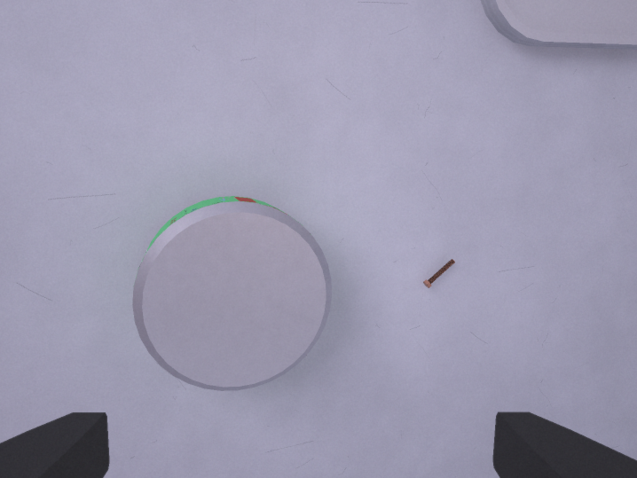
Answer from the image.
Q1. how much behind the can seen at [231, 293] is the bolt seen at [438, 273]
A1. 6.3cm

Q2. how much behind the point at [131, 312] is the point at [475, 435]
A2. 7.3cm

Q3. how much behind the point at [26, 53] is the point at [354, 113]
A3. 4.3cm

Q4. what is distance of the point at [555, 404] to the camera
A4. 29.5cm

